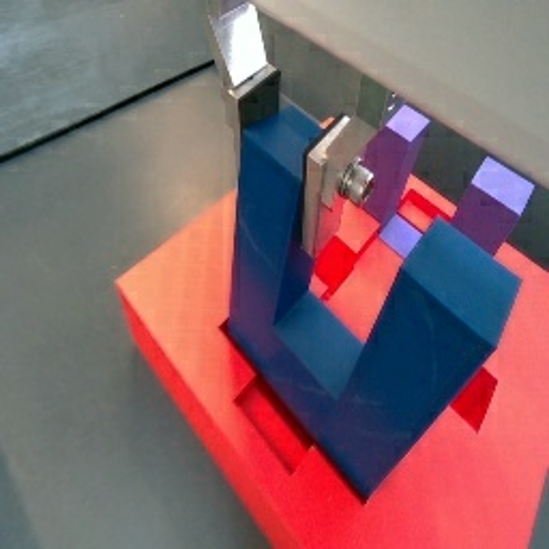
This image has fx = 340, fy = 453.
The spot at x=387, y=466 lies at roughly 14 centimetres from the camera.
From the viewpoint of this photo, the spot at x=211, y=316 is 20 centimetres away.
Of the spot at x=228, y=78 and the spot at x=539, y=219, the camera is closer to the spot at x=228, y=78.
